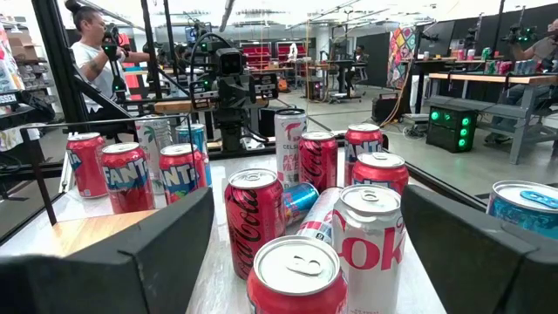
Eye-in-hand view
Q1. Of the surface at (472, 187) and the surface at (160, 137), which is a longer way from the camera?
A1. The surface at (472, 187).

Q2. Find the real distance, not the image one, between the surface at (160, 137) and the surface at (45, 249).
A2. 0.26 m.

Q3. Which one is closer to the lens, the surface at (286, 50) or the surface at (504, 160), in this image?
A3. The surface at (504, 160).

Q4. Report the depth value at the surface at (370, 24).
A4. 4.96 m.

